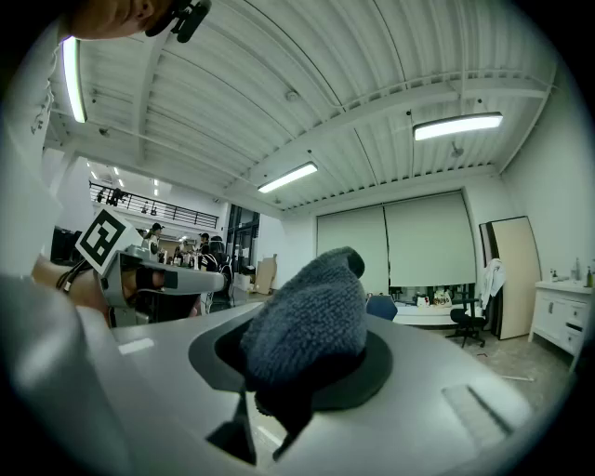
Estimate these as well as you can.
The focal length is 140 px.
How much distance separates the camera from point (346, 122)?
126.0 cm
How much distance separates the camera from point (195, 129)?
146.9 cm
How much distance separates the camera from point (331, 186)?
301.3 cm
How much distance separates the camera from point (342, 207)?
337.1 cm
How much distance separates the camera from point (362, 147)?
181.8 cm
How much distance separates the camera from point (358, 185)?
287.9 cm
